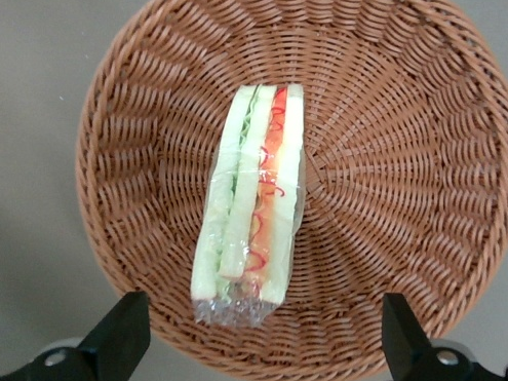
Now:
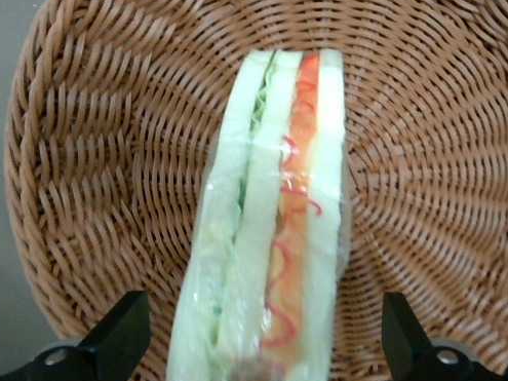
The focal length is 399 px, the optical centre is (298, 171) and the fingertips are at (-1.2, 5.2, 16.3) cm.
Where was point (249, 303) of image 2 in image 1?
[237, 245]
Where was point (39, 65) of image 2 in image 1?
[99, 103]
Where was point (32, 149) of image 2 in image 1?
[94, 159]
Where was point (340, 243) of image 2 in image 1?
[296, 213]
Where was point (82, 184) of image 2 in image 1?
[126, 183]
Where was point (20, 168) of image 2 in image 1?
[86, 172]
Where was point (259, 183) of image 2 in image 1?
[244, 177]
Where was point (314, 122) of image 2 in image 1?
[281, 136]
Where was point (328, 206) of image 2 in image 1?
[289, 191]
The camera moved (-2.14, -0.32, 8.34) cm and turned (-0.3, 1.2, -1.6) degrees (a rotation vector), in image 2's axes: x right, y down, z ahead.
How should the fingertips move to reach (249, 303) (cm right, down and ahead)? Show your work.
Same point in image 1: (237, 245)
Lens distortion: small
Without the rotation = (237, 245) rotated by (0.3, -1.2, 1.6) degrees = (226, 241)
Shift in y = 241 − 303 = -62 px
Pixels from centre = 241 − 171 = 70 px
Depth = (focal length × move down − pixels from centre × move ahead) ÷ shift = (399 × (-0.32) − 70 × 8.34) ÷ (-62) = (-127.68 − 583.8) ÷ (-62) = -711.48 ÷ (-62) = 11.5 cm
Right of the camera = (x − centre x) × depth ÷ focal length = (249 − 298) × 11.5 ÷ 399 = -1.4 cm
Down from the camera = (y − centre y) × depth ÷ focal length = (303 − 171) × 11.5 ÷ 399 = 3.8 cm
Offset = (right, down, depth) − fingertips = (-1.4, 3.8, 11.5) − (-1.2, 5.2, 16.3) = (-0.2, -1.4, -4.8) cm
Between the fingers? no
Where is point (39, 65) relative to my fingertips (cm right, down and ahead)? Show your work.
Same point in image 1: (99, 103)
Lens distortion: small
Without the rotation = (99, 103) rotated by (0.3, -1.2, 1.6) degrees = (90, 94)
Shift in x = 90 − 39 = 51 px
Pixels from centre = 90 − 298 = -208 px
Depth = (focal length × move right − pixels from centre × move ahead) ÷ shift = (399 × (-2.14) − (-208) × 8.34) ÷ 51 = (-853.86 − (-1734.72)) ÷ 51 = 880.86 ÷ 51 = 17.3 cm
Right of the camera = (x − centre x) × depth ÷ focal length = (39 − 298) × 17.3 ÷ 399 = -11.2 cm
Down from the camera = (y − centre y) × depth ÷ focal length = (65 − 171) × 17.3 ÷ 399 = -4.6 cm
Offset = (right, down, depth) − fingertips = (-11.2, -4.6, 17.3) − (-1.2, 5.2, 16.3) = (-10.0, -9.8, 1.0) cm
Between the fingers? no
